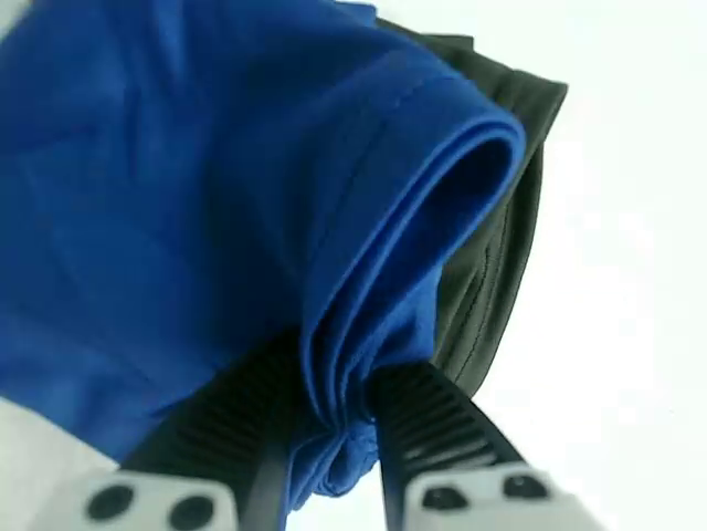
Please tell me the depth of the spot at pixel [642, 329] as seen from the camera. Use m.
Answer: 0.265m
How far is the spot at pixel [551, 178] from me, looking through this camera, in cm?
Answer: 24.2cm
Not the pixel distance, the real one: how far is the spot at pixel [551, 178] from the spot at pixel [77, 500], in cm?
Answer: 23.0cm
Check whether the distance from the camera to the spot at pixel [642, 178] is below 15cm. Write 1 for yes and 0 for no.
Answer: 0
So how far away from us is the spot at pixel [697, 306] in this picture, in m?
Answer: 0.274m
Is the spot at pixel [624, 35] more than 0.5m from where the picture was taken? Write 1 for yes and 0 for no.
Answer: 0
